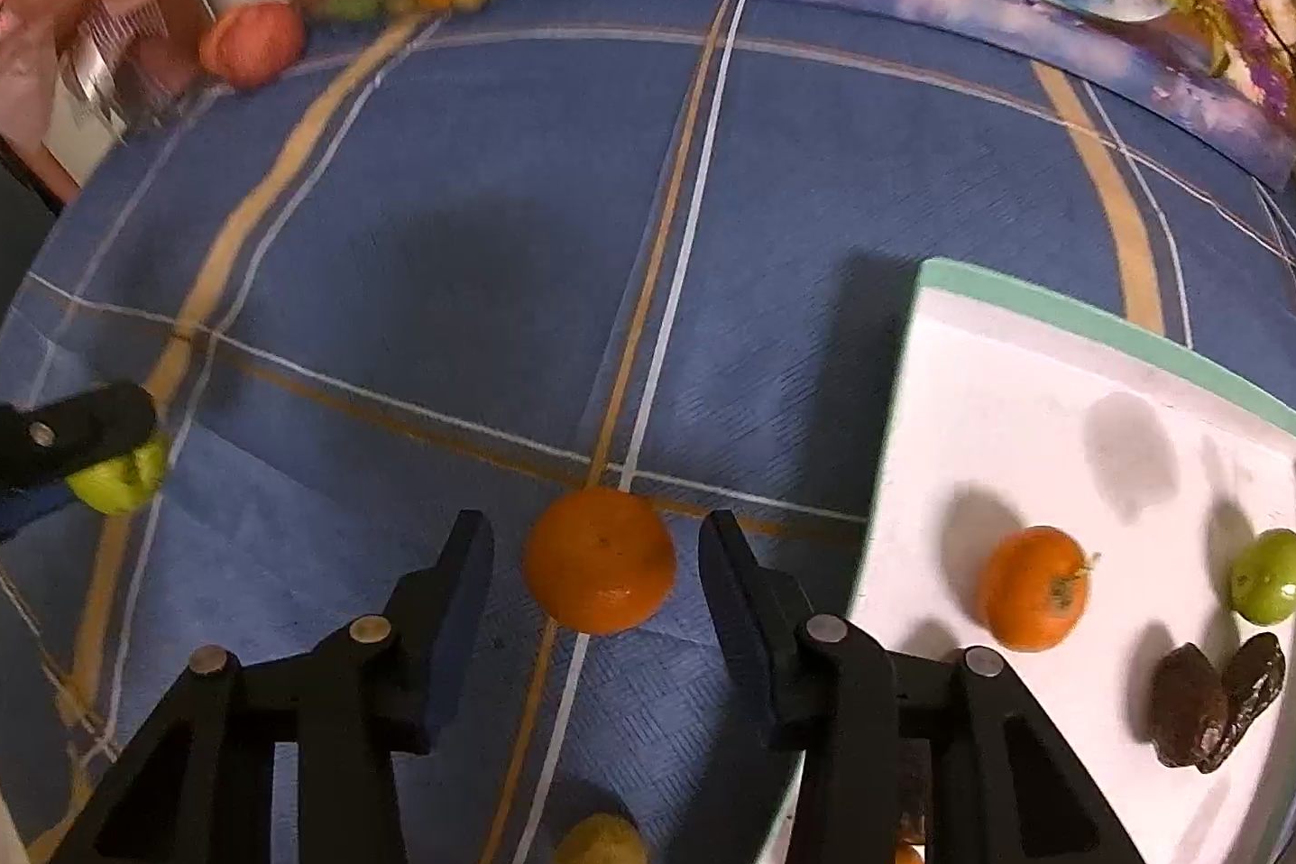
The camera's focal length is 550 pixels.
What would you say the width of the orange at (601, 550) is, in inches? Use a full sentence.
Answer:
Edge to edge, the orange at (601, 550) spans 1.4 inches.
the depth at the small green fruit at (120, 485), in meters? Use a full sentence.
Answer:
Measured from the camera, the small green fruit at (120, 485) is 0.105 meters away.
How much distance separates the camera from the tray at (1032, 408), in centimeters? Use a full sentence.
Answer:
The camera is separated from the tray at (1032, 408) by 14.0 centimeters.
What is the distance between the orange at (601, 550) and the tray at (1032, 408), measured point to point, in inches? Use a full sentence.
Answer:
A string stretched from the orange at (601, 550) to the tray at (1032, 408) would measure 5.8 inches.
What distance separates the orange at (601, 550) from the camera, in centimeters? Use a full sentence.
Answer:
Relative to the camera, the orange at (601, 550) sits at a depth of 12.6 centimeters.
